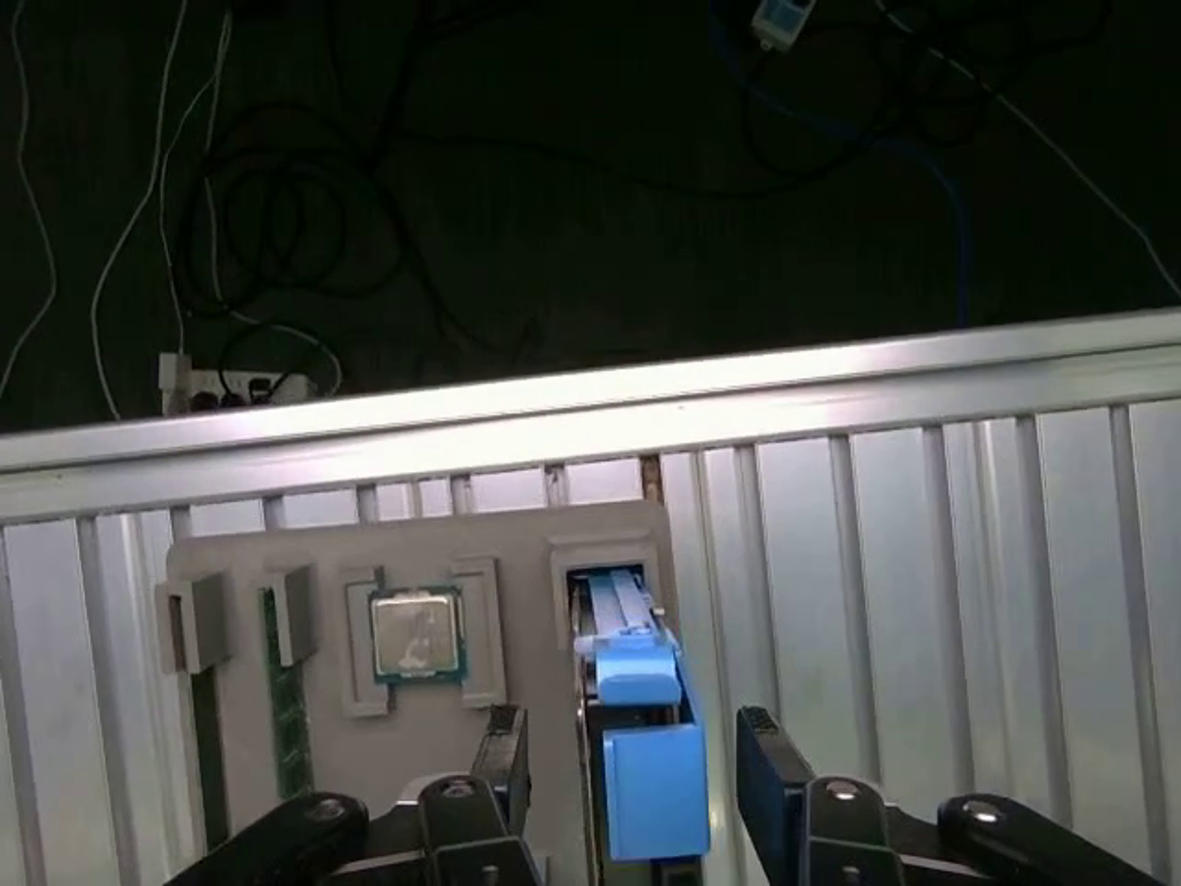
Measure the width of the processor chip at (416,619) from the image. I need it in centimetres. Answer: about 3.4 centimetres
